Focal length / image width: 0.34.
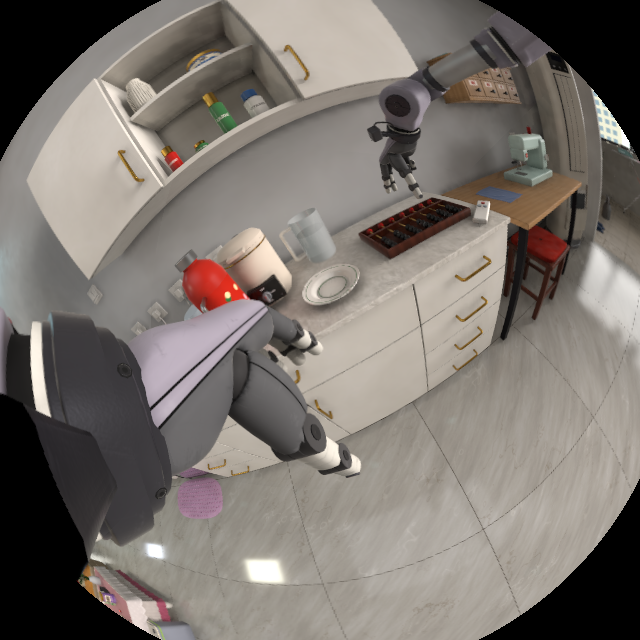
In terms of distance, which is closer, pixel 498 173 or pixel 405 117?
pixel 405 117

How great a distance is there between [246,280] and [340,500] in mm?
1091

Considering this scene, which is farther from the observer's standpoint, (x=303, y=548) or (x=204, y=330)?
(x=303, y=548)

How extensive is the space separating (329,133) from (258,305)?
0.85 meters

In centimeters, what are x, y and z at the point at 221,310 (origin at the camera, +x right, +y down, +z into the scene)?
(-4.4, -0.4, 8.9)

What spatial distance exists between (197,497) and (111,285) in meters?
1.57

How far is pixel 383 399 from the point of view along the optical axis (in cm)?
84.0

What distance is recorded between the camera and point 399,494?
2.366ft

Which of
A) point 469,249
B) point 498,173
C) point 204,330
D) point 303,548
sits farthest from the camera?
point 498,173

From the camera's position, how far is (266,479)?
1.04m

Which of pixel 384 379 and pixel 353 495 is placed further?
pixel 353 495

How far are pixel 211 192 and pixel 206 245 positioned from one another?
0.701 feet

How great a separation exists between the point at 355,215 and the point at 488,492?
4.528 feet

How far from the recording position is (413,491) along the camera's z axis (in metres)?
0.70

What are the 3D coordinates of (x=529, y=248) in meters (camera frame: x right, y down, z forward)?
(1.100, -0.375, 0.701)

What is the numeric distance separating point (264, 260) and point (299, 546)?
1362 mm

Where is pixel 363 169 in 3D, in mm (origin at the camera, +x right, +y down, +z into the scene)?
(177, -614, 717)

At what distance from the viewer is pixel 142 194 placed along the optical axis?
1.200ft

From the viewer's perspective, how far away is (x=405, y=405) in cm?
102.3

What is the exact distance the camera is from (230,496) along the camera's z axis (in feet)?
3.33

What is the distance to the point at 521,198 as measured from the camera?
1.767 feet

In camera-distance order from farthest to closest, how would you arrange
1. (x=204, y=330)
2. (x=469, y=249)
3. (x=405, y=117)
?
(x=469, y=249) > (x=405, y=117) > (x=204, y=330)

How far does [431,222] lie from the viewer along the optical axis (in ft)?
1.93
